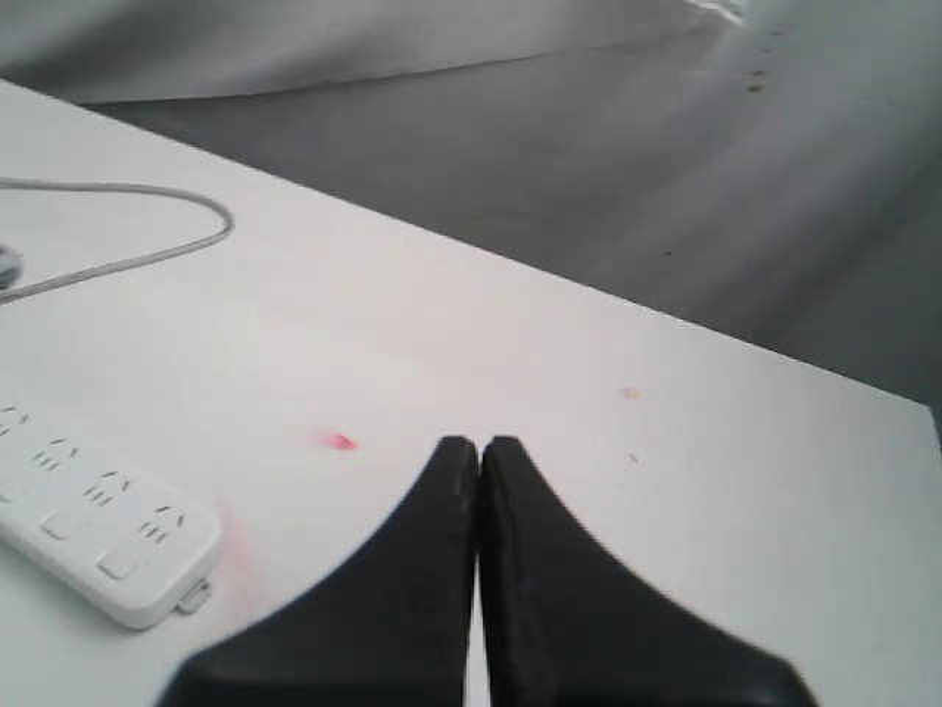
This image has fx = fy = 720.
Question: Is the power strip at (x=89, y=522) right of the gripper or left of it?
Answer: left

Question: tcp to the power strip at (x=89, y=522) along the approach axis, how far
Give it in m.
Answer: 0.251

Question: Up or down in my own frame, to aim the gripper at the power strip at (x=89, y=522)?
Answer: down

